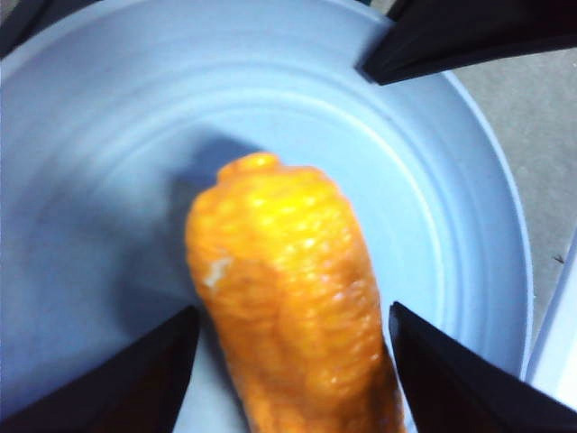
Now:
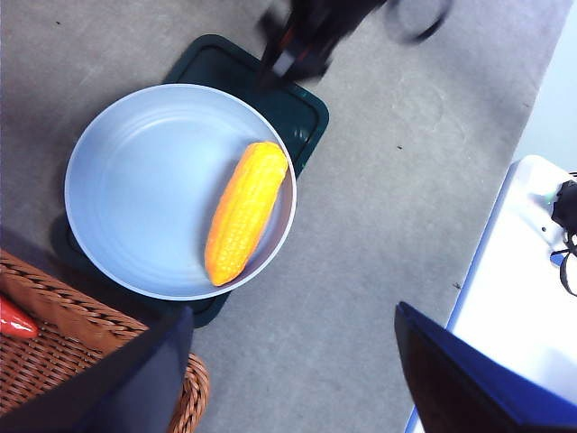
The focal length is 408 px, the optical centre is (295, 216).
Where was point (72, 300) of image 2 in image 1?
out of view
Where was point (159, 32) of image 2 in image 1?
out of view
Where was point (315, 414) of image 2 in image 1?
out of view
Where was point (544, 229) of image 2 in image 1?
out of view
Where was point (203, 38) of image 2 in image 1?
out of view
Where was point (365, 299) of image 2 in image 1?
hidden
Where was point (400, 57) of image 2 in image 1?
out of view
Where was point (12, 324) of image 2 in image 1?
out of view
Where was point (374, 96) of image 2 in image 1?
out of view
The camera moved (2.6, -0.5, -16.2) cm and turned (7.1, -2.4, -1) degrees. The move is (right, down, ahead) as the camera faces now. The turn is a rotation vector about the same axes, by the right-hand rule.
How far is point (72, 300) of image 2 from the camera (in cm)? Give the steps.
In image 1: out of view, so can't triangulate
Depth: about 30.8 cm
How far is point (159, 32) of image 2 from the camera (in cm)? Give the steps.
In image 1: out of view, so can't triangulate
Depth: about 43.2 cm
